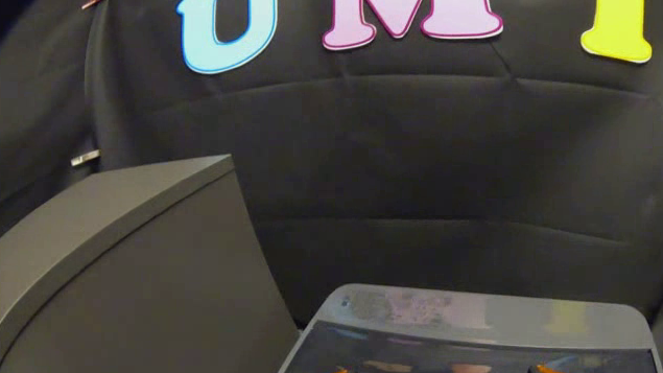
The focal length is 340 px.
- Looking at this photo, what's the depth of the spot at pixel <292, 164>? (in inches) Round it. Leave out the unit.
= 32
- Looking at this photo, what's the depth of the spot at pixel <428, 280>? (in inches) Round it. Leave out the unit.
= 31
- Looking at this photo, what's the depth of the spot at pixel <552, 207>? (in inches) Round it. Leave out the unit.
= 23
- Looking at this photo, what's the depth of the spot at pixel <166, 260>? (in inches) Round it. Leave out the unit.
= 10
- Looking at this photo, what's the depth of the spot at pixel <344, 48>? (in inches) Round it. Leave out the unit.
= 26
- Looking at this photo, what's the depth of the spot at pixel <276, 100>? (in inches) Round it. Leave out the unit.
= 30
